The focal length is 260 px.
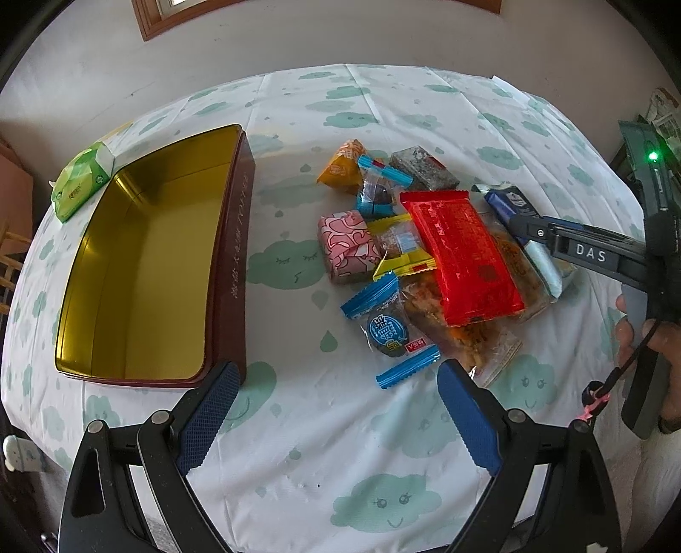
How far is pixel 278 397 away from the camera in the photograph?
15.5 cm

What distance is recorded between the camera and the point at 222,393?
92 millimetres

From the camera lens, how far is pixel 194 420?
2.74 inches

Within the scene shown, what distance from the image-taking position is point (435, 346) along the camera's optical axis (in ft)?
0.471

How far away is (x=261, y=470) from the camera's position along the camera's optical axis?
134mm

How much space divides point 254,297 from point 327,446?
11.4 cm

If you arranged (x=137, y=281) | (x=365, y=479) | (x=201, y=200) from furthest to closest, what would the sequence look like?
(x=201, y=200), (x=137, y=281), (x=365, y=479)

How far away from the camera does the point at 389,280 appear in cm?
16.3

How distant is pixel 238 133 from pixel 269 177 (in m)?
0.059

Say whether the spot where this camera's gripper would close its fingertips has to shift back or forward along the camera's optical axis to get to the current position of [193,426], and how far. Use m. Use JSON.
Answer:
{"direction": "back", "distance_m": 0.062}

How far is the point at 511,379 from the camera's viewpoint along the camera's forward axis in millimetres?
150

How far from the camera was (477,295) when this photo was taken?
0.142 m

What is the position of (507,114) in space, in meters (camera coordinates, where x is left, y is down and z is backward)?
(-0.298, -0.308, -0.313)

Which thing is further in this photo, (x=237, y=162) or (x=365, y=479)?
(x=237, y=162)

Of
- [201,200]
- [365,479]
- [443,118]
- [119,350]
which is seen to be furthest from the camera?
[443,118]

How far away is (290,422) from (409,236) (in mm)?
142

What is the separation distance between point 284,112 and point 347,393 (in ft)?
1.158

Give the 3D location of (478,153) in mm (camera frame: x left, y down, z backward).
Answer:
(-168, -163, -252)

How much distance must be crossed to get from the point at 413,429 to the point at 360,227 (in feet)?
0.453

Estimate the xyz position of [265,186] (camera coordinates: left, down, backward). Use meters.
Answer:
(0.071, -0.100, -0.234)

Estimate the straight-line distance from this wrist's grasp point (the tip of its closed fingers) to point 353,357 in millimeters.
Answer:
37

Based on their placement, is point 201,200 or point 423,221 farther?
point 201,200

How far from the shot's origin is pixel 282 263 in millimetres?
196

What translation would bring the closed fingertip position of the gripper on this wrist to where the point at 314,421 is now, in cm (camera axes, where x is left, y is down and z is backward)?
(1.5, 4.8, -1.8)

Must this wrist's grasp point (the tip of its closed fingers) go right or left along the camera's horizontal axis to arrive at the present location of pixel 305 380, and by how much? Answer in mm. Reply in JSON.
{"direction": "left", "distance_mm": 21}

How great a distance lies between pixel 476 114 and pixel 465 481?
45.5cm

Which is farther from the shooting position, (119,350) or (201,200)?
(201,200)
